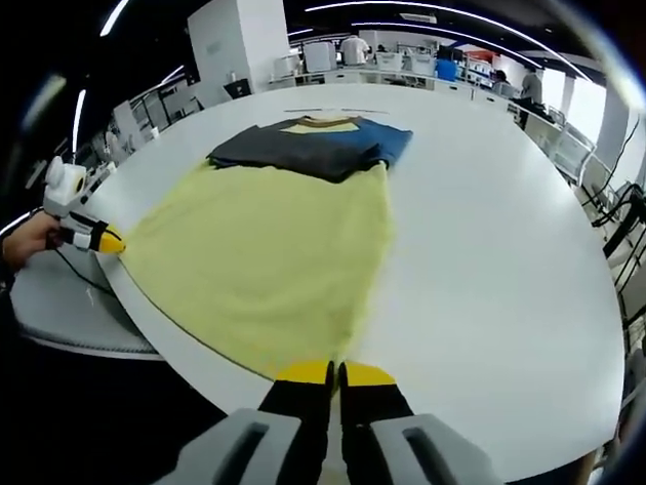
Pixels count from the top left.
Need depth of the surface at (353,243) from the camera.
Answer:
~0.169 m.
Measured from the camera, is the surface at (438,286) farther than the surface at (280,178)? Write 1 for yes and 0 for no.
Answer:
0
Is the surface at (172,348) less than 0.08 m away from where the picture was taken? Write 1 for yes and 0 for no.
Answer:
0
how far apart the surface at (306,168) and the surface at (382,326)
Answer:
~0.205 m.
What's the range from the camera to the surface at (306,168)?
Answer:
~0.257 m.
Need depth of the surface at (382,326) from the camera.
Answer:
~0.123 m.
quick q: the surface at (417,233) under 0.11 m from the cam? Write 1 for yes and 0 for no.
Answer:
0
